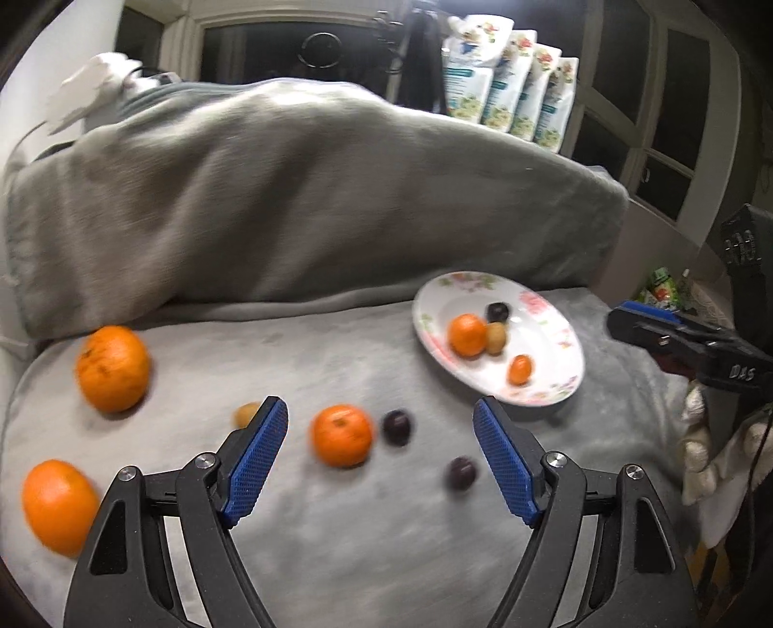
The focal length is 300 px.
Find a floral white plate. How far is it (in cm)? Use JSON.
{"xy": [556, 334], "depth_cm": 28.2}
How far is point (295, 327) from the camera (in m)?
0.267
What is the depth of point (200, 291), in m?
0.246
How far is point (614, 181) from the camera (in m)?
0.330
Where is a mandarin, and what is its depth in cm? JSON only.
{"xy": [342, 435], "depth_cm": 16.7}
